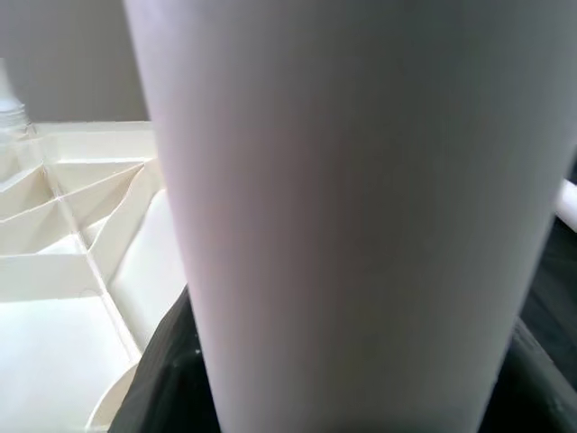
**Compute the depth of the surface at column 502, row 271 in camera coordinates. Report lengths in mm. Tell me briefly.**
I'd estimate 54 millimeters.

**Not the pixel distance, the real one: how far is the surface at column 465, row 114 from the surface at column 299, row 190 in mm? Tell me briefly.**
Roughly 22 millimeters in a straight line.

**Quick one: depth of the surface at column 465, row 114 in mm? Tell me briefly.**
Approximately 43 millimeters.

